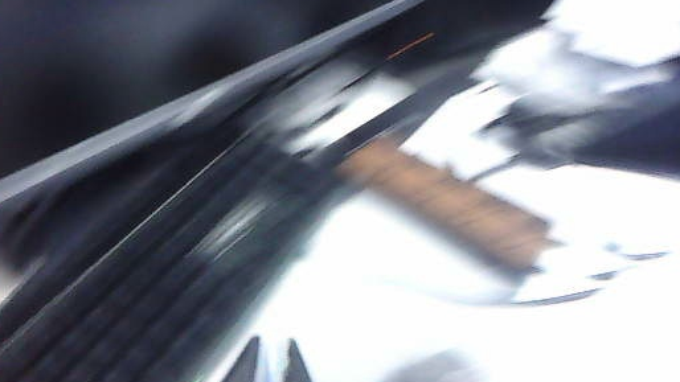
gripper to the keyboard @ column 136, row 304: go left or go right?
left
Along the approach vector, what's the offset from the TCP to the keyboard @ column 136, row 304 (inches)? No need to be exact.
9 inches
